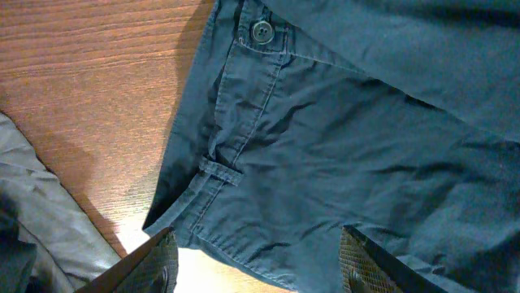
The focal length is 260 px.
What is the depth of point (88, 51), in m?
0.21
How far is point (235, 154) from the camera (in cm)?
21.9
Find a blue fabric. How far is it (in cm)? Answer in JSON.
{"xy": [345, 124], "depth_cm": 21.8}
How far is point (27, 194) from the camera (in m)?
0.23
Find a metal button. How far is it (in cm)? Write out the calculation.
Position in the image: (262, 32)
Opposite edges: (257, 22), (267, 42)
Size in the image = √((267 - 257)² + (42 - 22)²) = 22 px
Actual size ≈ 1.5 cm
Distance = focal length · actual size / size in the image = 260 · 1.5 / 22 = 17.7 cm
